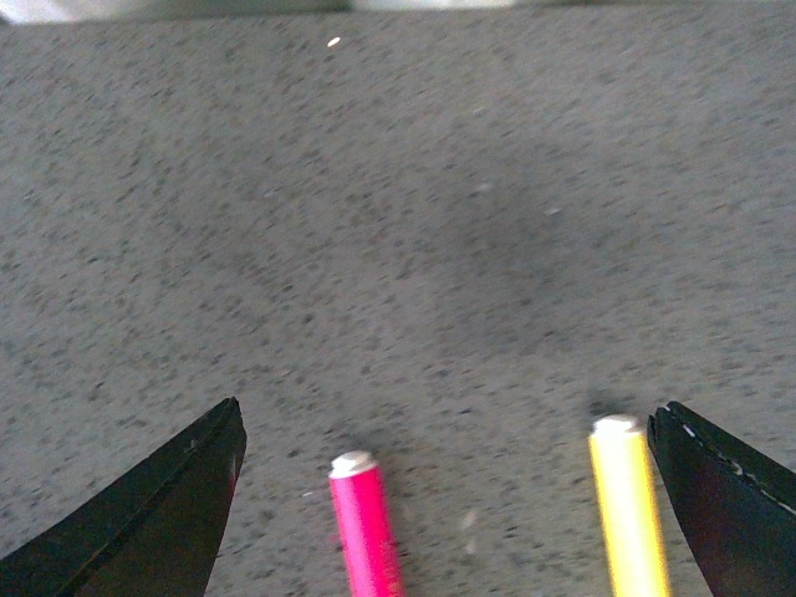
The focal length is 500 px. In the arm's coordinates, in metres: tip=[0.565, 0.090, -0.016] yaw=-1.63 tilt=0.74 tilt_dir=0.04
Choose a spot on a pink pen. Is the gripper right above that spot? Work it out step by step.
Pink pen: at (355, 478)
Spot straight below the gripper: (438, 413)
Error right in the picture: about -0.026 m
Error up in the picture: about -0.020 m
Picture right, in the arm's axes = (cos(yaw), sin(yaw)) = (cos(-1.63), sin(-1.63)) = (-0.059, -0.998)
Picture up, in the arm's axes = (-sin(yaw), cos(yaw)) = (0.998, -0.059)
Move = error right * picture right + error up * picture up = -0.026 * (-0.059, -0.998) + (-0.020) * (0.998, -0.059) = (-0.018, 0.027) m
Target = tip + move = (0.565, 0.090) + (-0.018, 0.027) = (0.547, 0.117) m
Length of the move = sqrt((-0.018)^2 + 0.027^2) = 0.032 m
Lined up (within 0.02 m)? 0.032 >= 0.02, so no
